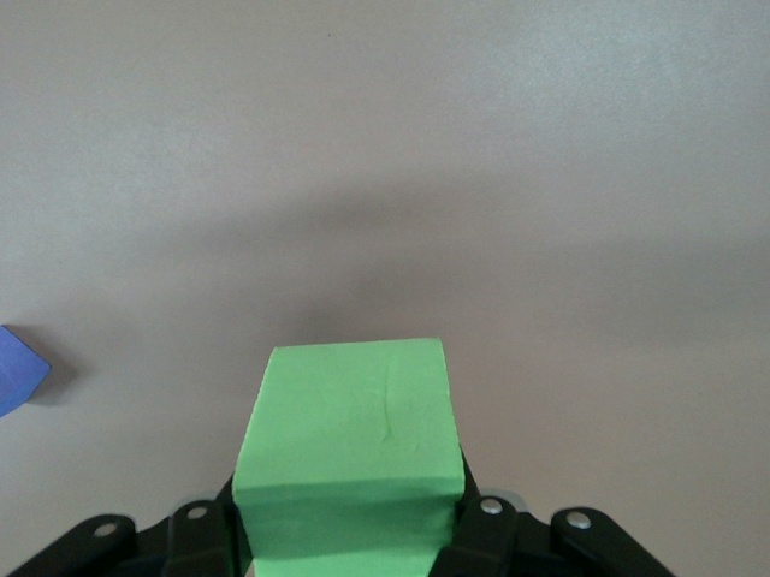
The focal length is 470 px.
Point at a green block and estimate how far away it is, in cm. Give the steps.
Position in the image: (349, 481)
Edges: (238, 457), (461, 457)
Size in pixels = 461 - 238 = 223 px
True size ≈ 5.8 cm
Depth = focal length * true size / size in pixels = 470 * 5.8 / 223 = 12.2 cm
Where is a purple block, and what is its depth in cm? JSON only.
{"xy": [22, 369], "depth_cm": 39.7}
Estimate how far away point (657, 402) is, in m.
0.338
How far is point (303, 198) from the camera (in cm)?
33.1
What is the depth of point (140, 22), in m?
0.309
